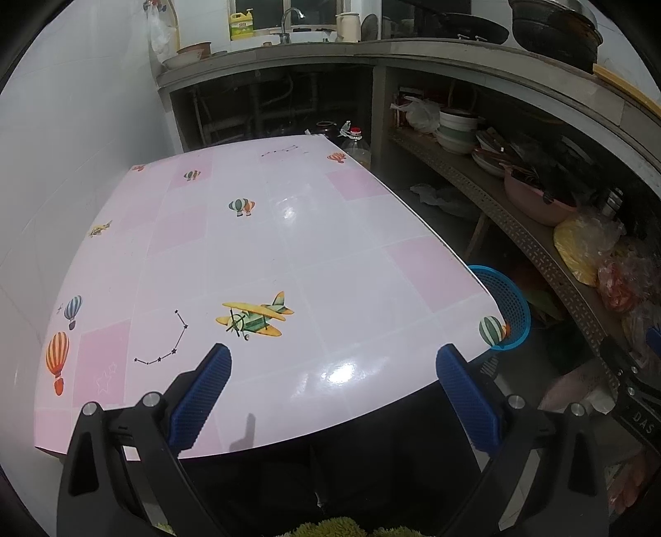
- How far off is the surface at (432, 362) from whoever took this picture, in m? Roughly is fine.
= 0.18
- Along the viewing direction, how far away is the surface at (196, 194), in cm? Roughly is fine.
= 37
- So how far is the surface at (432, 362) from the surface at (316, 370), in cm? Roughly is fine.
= 9
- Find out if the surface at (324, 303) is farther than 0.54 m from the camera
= No.
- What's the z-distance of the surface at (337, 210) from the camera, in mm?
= 321
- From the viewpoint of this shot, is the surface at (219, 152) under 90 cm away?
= Yes.
